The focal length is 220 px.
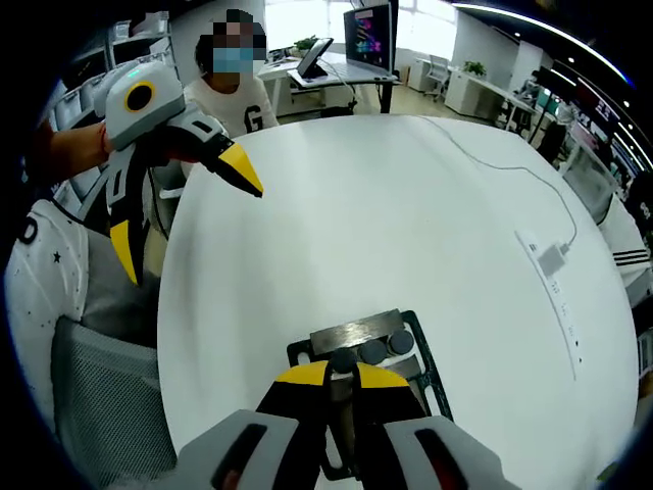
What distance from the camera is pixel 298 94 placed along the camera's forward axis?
2.711 metres

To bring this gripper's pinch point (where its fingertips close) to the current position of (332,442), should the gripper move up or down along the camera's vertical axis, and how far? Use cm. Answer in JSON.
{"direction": "down", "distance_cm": 11.0}

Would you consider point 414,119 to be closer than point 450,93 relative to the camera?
Yes

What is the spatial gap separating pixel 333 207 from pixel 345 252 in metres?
0.077

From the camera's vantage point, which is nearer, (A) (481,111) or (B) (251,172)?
(B) (251,172)

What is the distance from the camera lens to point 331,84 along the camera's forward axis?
0.416m

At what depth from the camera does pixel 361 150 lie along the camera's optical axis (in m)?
0.382

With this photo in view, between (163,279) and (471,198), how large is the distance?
51.5 centimetres

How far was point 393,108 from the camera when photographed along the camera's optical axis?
2165 millimetres

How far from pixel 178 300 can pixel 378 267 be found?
0.859ft

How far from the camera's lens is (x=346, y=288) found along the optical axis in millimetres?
237

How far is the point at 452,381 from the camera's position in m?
0.177

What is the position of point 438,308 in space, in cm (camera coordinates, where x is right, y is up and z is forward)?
(11.6, -5.6, 22.1)

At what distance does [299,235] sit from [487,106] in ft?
12.488

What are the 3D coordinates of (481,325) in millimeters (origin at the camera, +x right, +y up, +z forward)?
(173, -78, 206)

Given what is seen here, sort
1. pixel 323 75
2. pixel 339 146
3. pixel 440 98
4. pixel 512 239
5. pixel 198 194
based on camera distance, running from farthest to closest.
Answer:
pixel 440 98, pixel 323 75, pixel 339 146, pixel 198 194, pixel 512 239

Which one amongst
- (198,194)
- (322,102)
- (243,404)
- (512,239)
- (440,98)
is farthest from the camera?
(440,98)

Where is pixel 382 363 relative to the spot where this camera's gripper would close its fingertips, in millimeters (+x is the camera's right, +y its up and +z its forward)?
(32, -19, 25)

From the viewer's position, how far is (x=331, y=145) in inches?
15.50

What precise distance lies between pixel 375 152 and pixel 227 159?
319 mm

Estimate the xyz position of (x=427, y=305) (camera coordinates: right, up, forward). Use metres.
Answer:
(0.103, -0.052, 0.223)

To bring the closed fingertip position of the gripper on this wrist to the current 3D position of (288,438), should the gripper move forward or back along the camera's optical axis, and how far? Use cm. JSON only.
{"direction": "back", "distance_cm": 8.1}

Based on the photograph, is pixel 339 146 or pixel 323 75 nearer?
pixel 339 146

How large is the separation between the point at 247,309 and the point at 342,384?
13.5 centimetres

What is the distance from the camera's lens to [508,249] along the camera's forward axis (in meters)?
0.260

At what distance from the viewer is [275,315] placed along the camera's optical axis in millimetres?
221

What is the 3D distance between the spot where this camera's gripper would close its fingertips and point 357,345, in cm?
4.0
